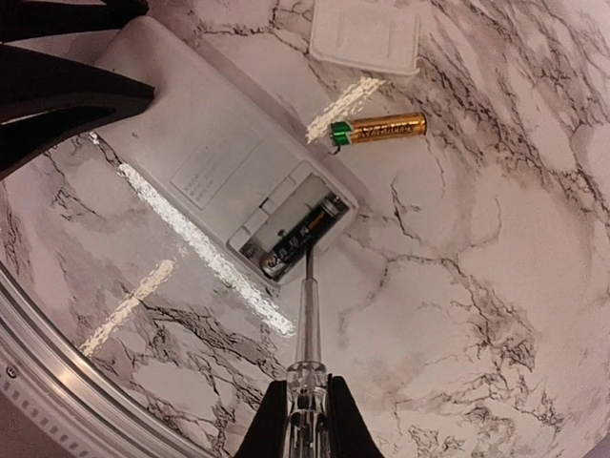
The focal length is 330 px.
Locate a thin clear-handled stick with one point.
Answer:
(307, 315)

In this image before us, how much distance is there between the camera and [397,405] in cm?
18.2

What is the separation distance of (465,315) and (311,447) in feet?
0.432

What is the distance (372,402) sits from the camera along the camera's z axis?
0.180 metres

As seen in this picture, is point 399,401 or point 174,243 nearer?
point 174,243

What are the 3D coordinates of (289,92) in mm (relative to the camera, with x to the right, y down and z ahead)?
(-4, -58, 135)

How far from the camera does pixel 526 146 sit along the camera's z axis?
0.143 meters

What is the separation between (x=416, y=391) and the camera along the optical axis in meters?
0.179

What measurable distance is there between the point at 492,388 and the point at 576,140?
0.173 metres

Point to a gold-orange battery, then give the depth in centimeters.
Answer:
[381,127], 13.1 centimeters

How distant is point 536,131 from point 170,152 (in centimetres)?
18.3

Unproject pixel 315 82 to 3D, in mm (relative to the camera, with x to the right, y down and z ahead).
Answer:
(8, -63, 134)

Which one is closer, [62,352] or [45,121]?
[45,121]

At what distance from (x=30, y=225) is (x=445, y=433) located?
1.011 ft

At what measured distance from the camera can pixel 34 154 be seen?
0.293 ft

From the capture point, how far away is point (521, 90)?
5.33 inches

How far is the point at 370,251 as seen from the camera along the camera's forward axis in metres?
0.154

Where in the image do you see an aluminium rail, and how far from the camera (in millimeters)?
(57, 373), 170 millimeters

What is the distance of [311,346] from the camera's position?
0.323 feet

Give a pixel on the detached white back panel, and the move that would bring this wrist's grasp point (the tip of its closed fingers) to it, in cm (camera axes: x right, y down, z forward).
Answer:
[365, 33], offset (2.8, -13.7, 3.4)
